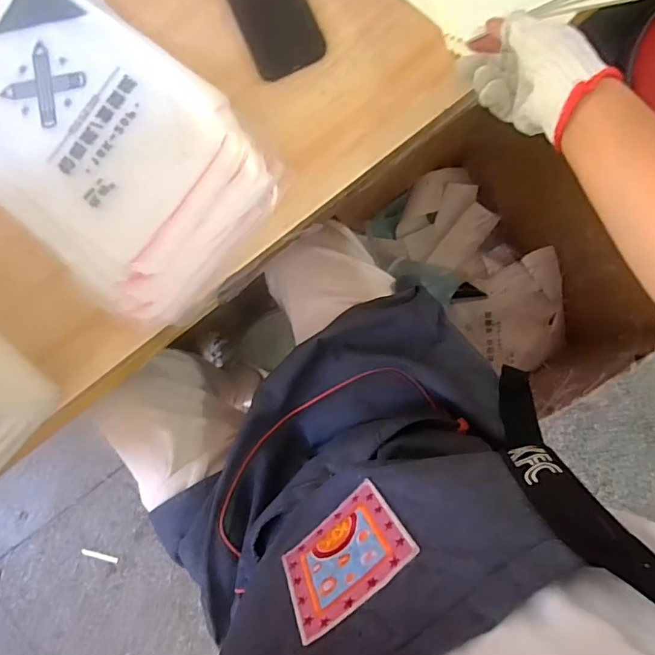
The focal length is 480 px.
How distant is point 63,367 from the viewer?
49.9cm

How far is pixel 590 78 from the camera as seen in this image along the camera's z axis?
376 mm

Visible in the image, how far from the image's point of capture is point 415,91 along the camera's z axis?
51.8 cm

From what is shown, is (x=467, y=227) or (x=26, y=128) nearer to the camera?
(x=26, y=128)

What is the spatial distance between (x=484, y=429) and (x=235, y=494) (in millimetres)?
274

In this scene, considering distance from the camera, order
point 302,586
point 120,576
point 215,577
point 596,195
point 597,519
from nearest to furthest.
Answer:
point 597,519, point 302,586, point 596,195, point 215,577, point 120,576

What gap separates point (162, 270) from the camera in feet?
1.65

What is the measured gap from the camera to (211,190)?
1.681ft

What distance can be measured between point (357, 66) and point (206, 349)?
659 mm

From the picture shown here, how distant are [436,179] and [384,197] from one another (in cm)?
13.0

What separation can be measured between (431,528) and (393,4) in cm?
51.3

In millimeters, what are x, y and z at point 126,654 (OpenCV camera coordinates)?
(-539, 876, 1212)

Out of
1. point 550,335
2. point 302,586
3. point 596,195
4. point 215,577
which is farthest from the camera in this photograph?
point 550,335

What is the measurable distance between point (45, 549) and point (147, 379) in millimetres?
1025

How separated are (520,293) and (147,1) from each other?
3.046 feet

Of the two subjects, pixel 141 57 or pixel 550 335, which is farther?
pixel 550 335

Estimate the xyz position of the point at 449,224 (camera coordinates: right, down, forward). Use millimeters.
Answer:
(294, -244, 1212)

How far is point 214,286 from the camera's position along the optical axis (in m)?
0.51

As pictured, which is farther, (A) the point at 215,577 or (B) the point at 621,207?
(A) the point at 215,577

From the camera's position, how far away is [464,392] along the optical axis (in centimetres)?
49.5

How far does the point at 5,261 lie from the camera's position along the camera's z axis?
52.9 cm

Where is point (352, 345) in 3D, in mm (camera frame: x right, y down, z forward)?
(27, 24, 547)

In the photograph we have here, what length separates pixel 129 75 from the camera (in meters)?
0.53
